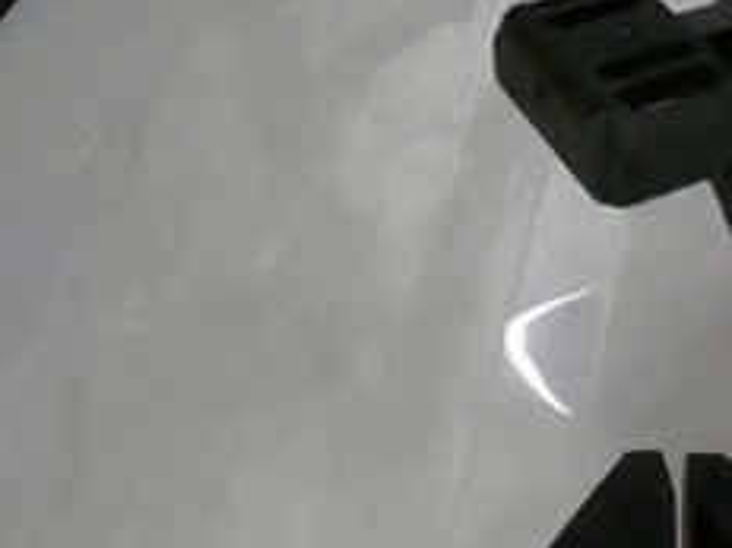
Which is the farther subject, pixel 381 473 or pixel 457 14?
pixel 457 14

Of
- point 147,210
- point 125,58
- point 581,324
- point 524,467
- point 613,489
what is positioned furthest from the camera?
point 125,58

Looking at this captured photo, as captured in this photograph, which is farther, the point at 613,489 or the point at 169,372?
the point at 169,372

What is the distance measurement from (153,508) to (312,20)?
22.5 cm

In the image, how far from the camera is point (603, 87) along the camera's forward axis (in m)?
0.196

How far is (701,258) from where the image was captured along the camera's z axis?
344 millimetres

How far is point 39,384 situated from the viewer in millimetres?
335

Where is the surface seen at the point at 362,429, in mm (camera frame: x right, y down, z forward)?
(0, 46, 312)

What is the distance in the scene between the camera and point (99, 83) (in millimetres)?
428

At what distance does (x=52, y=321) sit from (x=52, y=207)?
5.1 centimetres

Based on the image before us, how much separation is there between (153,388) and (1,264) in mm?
76

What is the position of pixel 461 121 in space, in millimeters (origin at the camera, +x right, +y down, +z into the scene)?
(37, -58, 399)

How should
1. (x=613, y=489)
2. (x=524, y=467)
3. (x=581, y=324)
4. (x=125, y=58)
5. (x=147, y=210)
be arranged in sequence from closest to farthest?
(x=613, y=489)
(x=524, y=467)
(x=581, y=324)
(x=147, y=210)
(x=125, y=58)

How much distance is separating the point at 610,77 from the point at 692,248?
0.539 feet

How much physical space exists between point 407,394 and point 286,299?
0.055 m

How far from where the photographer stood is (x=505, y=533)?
0.284 m

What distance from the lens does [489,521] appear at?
0.287 m

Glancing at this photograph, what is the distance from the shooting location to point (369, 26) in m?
0.442

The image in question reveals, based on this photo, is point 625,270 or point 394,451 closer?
point 394,451

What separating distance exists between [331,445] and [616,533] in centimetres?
23.3

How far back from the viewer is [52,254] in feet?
1.212

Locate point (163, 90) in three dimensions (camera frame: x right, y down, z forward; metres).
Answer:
(-0.073, -0.069, 0.423)

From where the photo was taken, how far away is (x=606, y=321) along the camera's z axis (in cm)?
33.0
